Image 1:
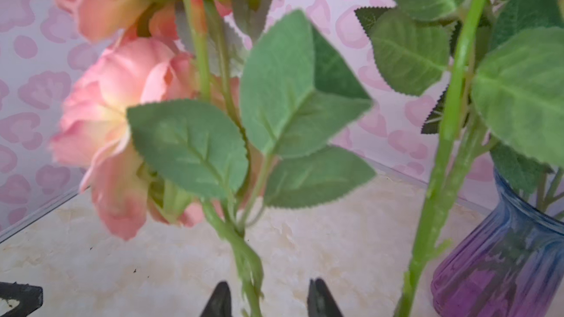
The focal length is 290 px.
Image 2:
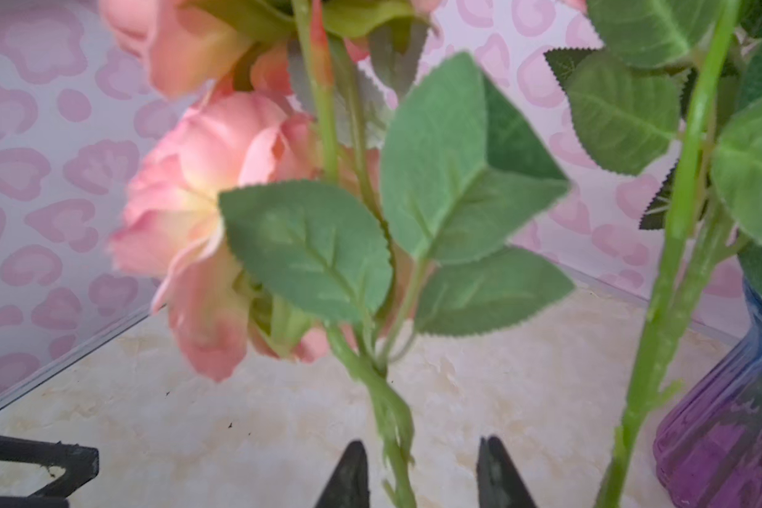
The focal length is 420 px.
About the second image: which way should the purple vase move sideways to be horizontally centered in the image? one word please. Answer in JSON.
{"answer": "left"}
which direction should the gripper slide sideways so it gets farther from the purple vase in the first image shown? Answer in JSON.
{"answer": "left"}
